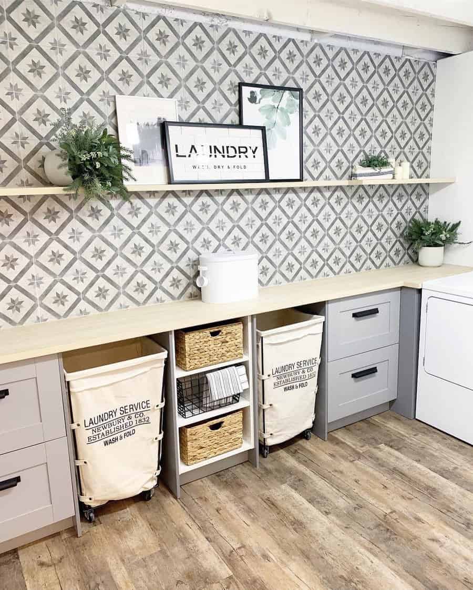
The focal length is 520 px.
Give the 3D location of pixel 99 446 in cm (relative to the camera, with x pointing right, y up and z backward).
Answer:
(-59, -66, -226)

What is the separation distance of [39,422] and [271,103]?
207 cm

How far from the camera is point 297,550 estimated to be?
2139 mm

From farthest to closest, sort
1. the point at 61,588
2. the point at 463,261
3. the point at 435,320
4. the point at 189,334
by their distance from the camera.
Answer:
1. the point at 463,261
2. the point at 435,320
3. the point at 189,334
4. the point at 61,588

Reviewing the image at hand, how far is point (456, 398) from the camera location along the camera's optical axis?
2.96m

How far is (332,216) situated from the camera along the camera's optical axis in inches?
133

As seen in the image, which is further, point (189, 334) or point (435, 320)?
point (435, 320)

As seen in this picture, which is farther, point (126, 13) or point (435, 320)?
point (435, 320)

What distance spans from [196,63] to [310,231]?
1.20 m

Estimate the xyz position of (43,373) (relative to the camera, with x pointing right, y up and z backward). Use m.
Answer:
(-0.76, -0.31, -2.07)

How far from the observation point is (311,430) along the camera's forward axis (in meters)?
3.10

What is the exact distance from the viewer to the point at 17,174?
2.32 m

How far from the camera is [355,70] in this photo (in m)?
3.29

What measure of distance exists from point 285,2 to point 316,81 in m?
0.49

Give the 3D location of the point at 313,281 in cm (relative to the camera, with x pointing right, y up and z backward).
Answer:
(48, 9, -329)

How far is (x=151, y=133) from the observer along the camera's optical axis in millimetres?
2615

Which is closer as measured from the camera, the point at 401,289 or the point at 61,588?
the point at 61,588

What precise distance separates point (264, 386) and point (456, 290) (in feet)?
3.93

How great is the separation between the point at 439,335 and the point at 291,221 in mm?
1092

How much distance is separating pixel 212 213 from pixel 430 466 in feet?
5.81

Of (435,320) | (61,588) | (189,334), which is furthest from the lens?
(435,320)

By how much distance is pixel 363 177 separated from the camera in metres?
3.24

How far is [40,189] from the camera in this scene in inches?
85.0
